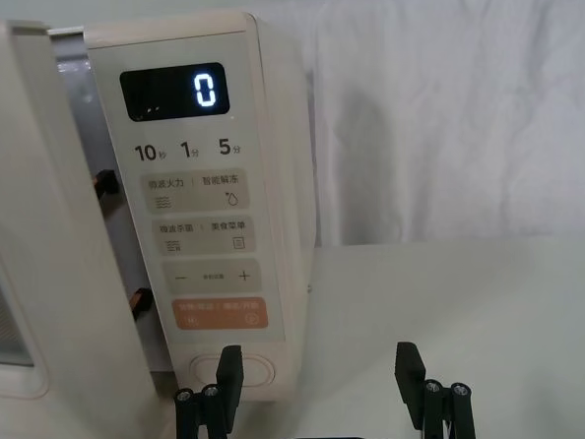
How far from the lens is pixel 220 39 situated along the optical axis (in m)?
0.181

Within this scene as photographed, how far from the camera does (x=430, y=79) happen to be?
0.498 meters

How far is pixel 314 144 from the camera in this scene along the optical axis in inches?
21.43

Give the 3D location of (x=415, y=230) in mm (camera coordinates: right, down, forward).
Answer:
(184, 17, 577)

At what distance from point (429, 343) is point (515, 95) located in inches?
14.03

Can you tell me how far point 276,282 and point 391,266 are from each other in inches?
10.10

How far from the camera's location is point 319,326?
36.2 centimetres

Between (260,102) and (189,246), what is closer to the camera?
(260,102)

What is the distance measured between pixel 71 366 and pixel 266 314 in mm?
106

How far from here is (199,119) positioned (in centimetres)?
19.6

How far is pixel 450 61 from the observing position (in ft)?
1.601

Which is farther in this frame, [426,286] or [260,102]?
[426,286]

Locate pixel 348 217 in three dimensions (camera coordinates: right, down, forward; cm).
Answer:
(8.4, -0.4, 58.2)

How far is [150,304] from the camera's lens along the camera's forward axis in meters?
0.245

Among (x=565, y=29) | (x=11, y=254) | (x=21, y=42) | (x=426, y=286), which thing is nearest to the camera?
(x=21, y=42)

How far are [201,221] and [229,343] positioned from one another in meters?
0.085

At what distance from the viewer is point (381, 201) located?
56.7 centimetres

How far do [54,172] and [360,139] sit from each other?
0.445 metres

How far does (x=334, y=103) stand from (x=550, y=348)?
370mm

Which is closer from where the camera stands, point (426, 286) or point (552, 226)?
point (426, 286)

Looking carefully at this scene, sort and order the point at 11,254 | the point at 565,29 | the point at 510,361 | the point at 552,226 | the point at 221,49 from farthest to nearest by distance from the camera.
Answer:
the point at 552,226, the point at 565,29, the point at 510,361, the point at 221,49, the point at 11,254

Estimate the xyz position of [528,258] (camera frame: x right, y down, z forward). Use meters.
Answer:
(0.273, 0.045, 0.440)

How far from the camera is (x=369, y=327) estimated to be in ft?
1.162
